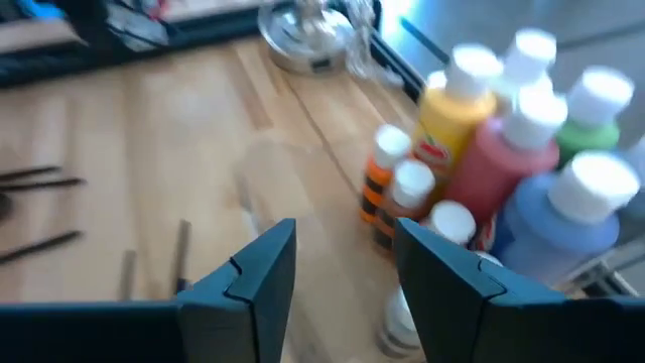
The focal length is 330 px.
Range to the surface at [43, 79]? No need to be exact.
~44 centimeters
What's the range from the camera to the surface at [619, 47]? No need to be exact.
~205 centimeters
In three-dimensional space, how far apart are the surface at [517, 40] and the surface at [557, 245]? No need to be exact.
~14 centimeters
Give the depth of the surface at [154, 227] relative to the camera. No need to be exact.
~32 centimeters
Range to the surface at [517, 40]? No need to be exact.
~22 centimeters
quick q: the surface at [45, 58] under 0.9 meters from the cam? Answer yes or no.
yes
